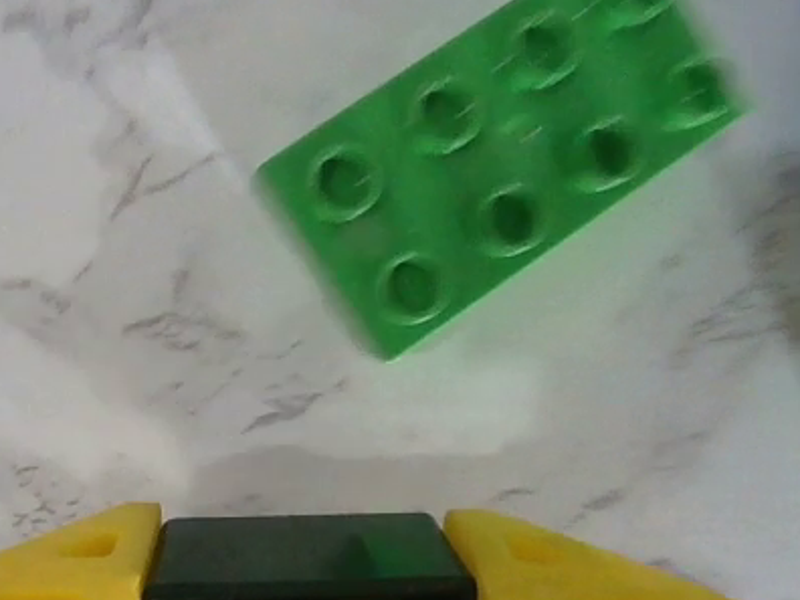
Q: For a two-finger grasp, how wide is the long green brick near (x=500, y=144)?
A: around 0.030m
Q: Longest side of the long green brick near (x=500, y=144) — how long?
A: around 0.061m
